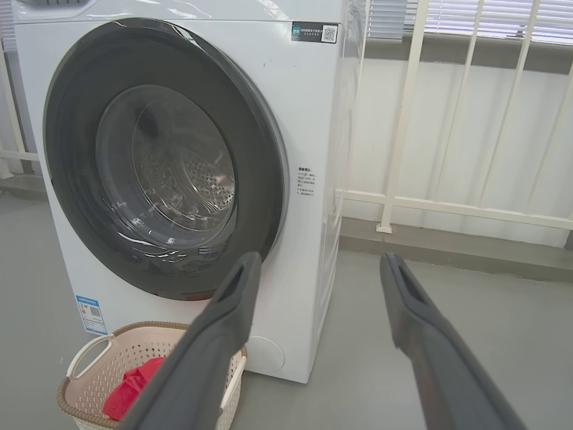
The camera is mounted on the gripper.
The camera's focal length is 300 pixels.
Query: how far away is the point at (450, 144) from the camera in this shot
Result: 1.299m.
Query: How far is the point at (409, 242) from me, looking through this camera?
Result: 1.351m.
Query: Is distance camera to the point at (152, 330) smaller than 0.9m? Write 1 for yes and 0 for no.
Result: 1
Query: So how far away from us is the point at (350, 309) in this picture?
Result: 0.986m.
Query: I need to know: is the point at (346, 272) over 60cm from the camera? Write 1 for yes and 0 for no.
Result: 1
